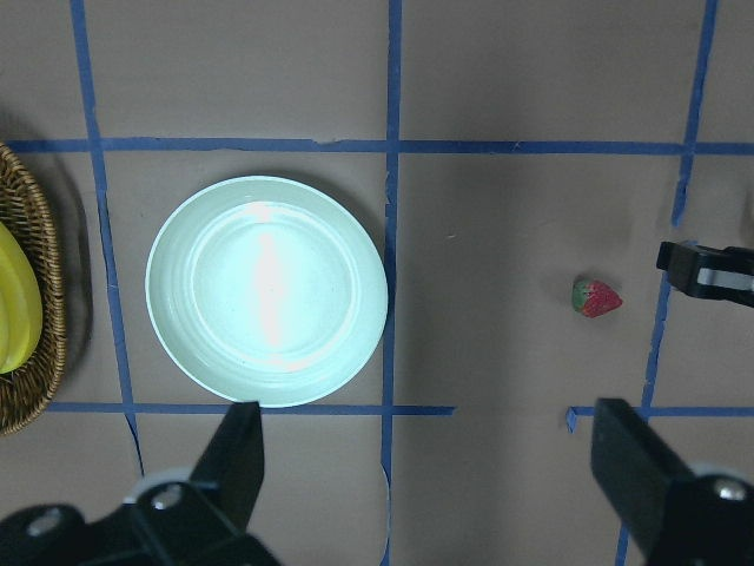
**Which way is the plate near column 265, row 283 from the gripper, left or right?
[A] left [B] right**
[A] left

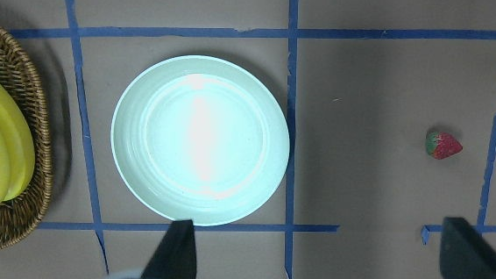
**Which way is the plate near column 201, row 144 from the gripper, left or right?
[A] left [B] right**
[A] left

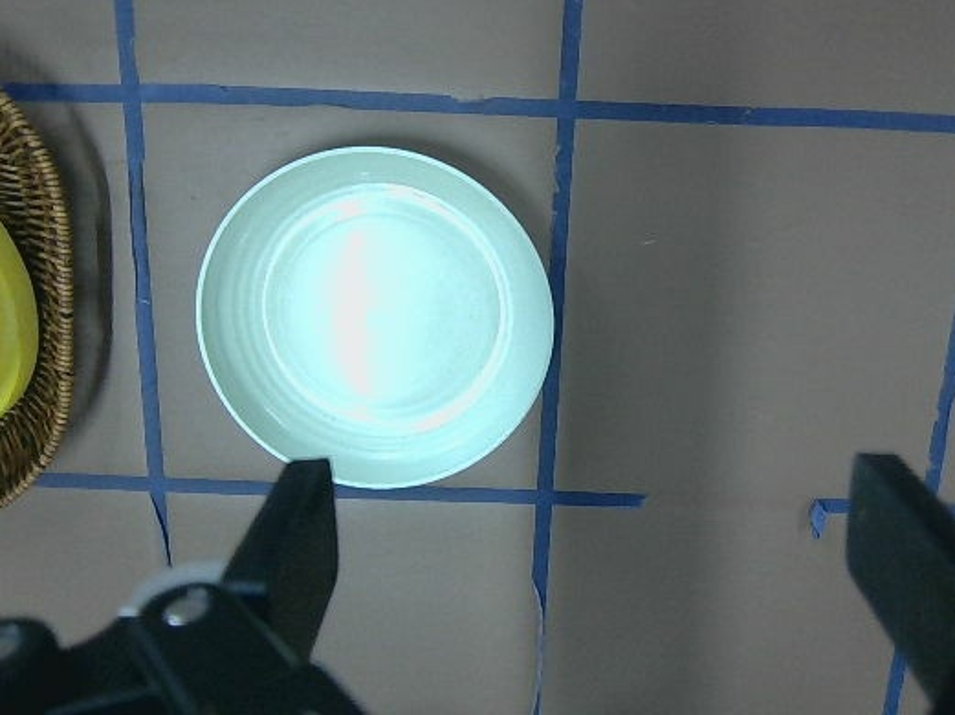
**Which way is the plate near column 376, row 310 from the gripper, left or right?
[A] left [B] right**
[A] left

